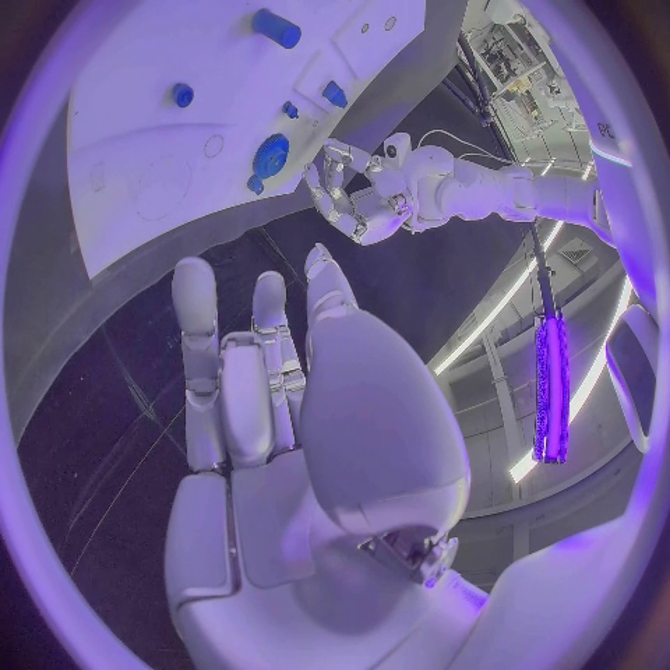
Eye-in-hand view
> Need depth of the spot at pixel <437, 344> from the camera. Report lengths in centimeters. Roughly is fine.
120cm.
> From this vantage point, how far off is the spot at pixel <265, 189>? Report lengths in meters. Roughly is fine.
0.29m.
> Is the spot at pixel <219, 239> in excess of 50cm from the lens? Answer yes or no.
No.
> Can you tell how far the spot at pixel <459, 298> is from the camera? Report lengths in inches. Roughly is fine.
41in.
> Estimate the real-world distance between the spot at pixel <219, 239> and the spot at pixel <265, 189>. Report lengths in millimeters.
111mm.
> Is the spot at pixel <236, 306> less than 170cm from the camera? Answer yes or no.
Yes.
